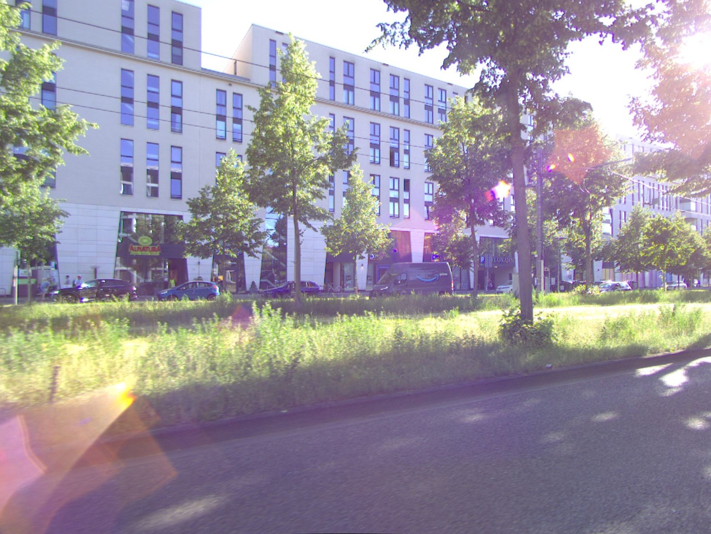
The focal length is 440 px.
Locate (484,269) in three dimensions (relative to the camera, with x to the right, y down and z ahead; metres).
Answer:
(17.92, 0.33, 61.31)

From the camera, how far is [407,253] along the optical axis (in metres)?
52.0

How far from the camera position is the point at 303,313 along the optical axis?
15.0 m

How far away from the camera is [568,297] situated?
23293mm

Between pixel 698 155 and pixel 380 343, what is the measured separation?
39.3 ft

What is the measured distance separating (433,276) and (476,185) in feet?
29.7

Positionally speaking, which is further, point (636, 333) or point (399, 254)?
point (399, 254)

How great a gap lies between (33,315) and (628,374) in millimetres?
14634

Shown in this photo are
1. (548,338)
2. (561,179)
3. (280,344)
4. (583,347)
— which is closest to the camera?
(280,344)

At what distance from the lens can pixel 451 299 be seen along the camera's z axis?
19327 millimetres

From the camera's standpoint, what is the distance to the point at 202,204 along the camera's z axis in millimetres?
26072

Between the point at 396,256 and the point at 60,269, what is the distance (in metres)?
33.1

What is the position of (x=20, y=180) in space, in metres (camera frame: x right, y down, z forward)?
(-11.56, -2.86, 14.96)

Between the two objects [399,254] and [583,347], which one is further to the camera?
[399,254]

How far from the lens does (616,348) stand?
765 cm

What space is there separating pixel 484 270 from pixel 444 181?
1664 inches

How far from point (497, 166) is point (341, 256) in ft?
129

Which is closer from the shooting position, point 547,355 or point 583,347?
point 547,355

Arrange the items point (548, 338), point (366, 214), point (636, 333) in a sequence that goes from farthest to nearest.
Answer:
point (366, 214) → point (636, 333) → point (548, 338)

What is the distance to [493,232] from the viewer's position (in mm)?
59960

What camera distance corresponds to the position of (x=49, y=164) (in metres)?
15.0

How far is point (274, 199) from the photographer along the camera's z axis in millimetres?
17789

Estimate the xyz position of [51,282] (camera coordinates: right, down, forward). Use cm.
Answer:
(-2162, 104, 3080)
